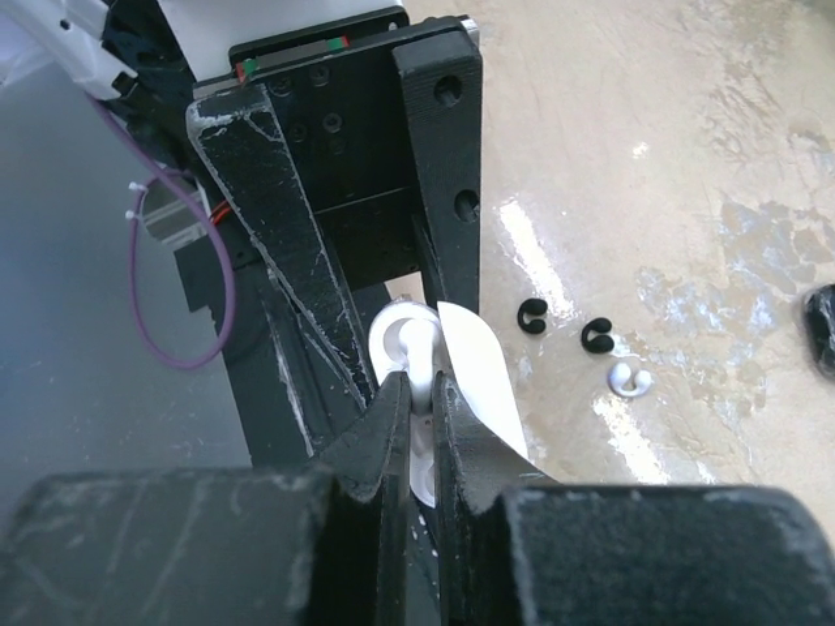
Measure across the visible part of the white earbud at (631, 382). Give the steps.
True span: about 2.7 cm
Endpoints: (610, 374), (647, 389)
Apparent span = sqrt((647 - 610)^2 + (389 - 374)^2) = 40 px
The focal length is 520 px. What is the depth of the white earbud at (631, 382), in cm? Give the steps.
Distance = focal length * true span / apparent span = 520 * 2.7 / 40 = 35.1 cm
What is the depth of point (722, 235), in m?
0.382
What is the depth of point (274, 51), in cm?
13.5
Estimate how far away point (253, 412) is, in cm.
41.1
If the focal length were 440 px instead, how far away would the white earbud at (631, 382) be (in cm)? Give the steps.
Distance = focal length * true span / apparent span = 440 * 2.7 / 40 = 29.7 cm
